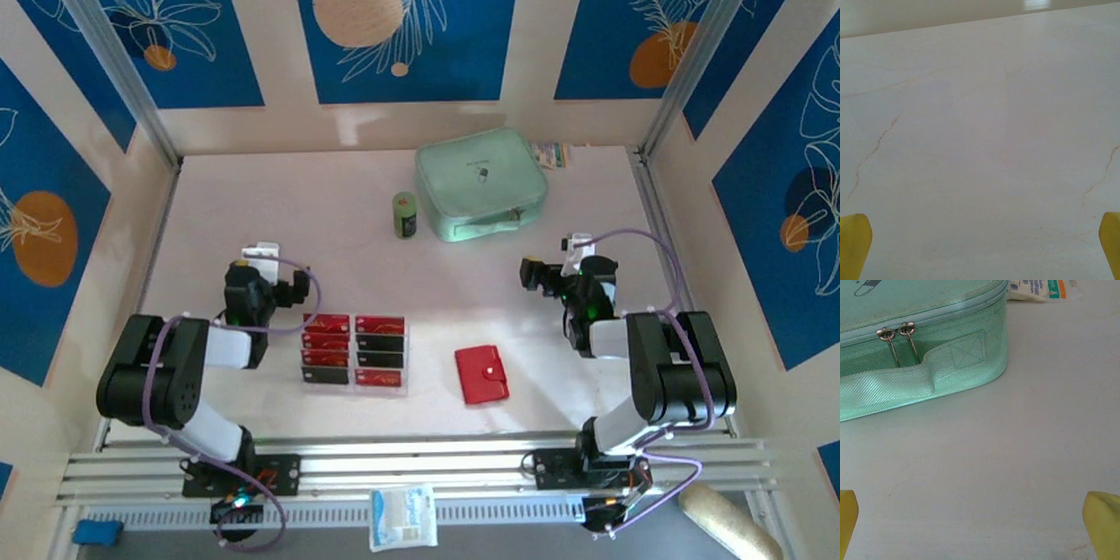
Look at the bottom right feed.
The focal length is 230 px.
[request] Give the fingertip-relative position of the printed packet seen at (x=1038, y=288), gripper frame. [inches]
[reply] The move that takes the tool tip to the printed packet seen at (x=1038, y=288), in its own frame, is 3.9 inches right, 3.7 inches up and 12.1 inches forward.
